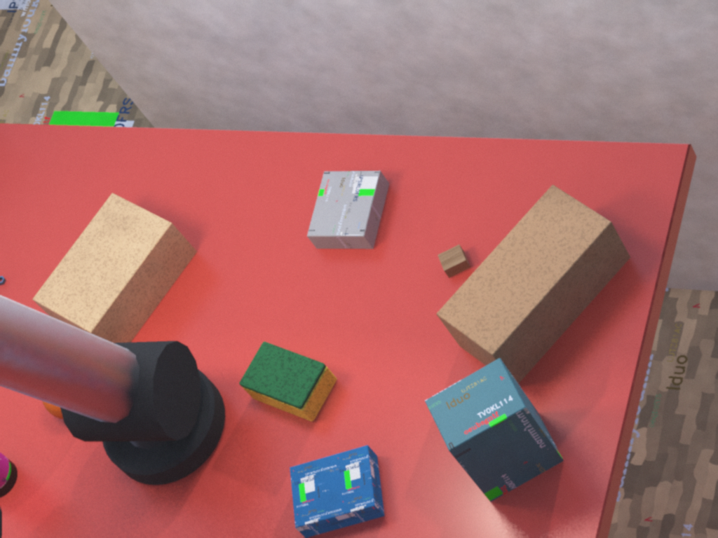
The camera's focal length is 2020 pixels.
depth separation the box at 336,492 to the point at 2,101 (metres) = 1.7
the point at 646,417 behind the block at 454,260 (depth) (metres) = 0.7
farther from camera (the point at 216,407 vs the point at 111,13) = point at 111,13
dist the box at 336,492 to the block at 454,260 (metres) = 0.3
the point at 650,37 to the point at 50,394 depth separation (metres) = 0.4
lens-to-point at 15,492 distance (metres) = 2.3
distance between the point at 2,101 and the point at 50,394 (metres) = 1.8
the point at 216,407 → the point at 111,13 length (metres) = 0.8
